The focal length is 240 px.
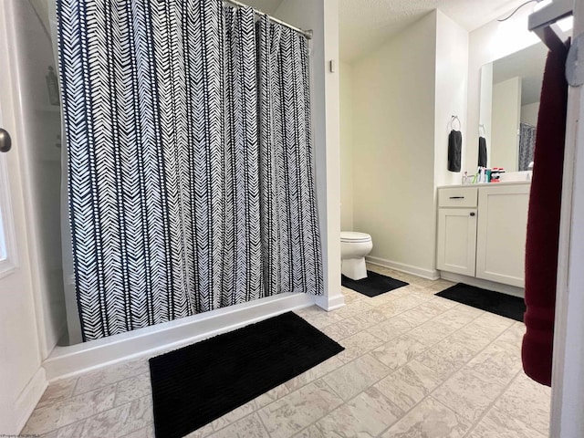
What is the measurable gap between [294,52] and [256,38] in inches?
9.7

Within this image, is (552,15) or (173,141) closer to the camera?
(552,15)

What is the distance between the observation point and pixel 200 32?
127 cm

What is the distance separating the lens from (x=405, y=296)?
1820mm

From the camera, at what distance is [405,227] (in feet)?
7.77

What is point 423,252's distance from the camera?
2227mm

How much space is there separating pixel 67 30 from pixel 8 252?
0.91m

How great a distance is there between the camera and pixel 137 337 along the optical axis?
1.18 m

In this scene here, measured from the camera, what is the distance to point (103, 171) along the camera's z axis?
3.52 ft

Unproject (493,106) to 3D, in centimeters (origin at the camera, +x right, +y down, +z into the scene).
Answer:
(181, -102, 216)

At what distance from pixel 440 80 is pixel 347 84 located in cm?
103

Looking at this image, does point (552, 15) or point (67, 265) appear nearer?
point (552, 15)

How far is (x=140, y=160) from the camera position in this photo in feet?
3.78

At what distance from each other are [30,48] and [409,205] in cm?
269

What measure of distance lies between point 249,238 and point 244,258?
0.13 metres

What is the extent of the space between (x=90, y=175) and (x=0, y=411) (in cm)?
82

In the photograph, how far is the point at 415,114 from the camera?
2188mm

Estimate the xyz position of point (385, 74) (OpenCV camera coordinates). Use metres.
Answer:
(0.95, -1.47, 2.43)

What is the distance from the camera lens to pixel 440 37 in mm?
2031

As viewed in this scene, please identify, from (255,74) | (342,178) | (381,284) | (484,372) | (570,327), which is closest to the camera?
(570,327)

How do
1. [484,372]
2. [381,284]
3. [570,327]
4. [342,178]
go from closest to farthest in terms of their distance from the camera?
[570,327]
[484,372]
[381,284]
[342,178]

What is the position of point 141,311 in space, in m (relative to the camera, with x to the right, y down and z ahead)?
(-0.75, 0.46, 1.19)

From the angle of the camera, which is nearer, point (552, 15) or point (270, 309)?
point (552, 15)
